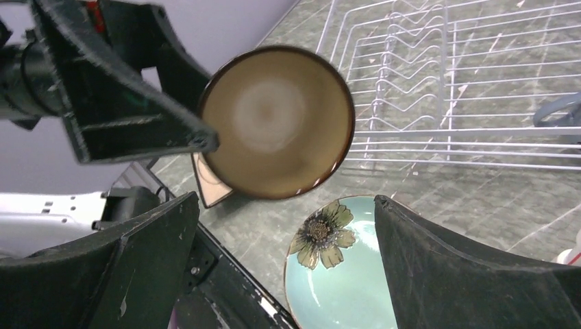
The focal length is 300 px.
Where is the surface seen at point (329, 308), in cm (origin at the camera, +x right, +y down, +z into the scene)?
(4.3, 18.3, 37.3)

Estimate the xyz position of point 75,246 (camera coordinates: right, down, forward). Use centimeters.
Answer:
(-6.1, 2.3, 8.2)

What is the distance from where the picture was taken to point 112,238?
8.7cm

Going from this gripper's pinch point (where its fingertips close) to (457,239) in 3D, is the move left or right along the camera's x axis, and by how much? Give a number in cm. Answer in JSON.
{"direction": "right", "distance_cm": 5.4}

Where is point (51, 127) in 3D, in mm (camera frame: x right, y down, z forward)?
(-482, -71, 580)

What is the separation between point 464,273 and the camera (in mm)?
68

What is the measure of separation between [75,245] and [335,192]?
393 millimetres

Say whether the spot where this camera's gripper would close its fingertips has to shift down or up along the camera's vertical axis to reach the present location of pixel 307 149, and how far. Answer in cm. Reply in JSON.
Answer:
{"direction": "up", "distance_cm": 3.0}

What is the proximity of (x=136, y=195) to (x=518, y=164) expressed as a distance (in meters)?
0.52

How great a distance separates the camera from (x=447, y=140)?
0.42 m

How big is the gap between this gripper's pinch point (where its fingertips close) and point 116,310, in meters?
0.08

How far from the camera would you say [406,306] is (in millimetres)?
104

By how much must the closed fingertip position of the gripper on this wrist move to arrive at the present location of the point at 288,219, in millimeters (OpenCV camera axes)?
(-5, 70, 316)

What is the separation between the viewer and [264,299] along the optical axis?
0.41m

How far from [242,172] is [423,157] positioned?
306 mm

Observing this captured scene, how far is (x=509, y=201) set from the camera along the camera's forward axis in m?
0.35

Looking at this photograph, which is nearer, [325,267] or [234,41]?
[325,267]

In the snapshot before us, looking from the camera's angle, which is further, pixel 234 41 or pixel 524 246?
pixel 234 41

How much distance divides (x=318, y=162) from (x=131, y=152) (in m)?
0.13

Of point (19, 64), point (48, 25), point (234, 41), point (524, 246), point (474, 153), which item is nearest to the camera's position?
point (48, 25)

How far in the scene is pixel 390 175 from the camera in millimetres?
433

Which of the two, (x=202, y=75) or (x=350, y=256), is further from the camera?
(x=350, y=256)

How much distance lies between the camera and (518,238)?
0.33 meters

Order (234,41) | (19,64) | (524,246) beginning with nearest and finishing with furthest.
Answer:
(19,64) → (524,246) → (234,41)

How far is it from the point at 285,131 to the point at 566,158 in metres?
0.35

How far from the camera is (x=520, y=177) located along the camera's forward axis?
36.1 cm

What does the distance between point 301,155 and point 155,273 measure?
0.483 ft
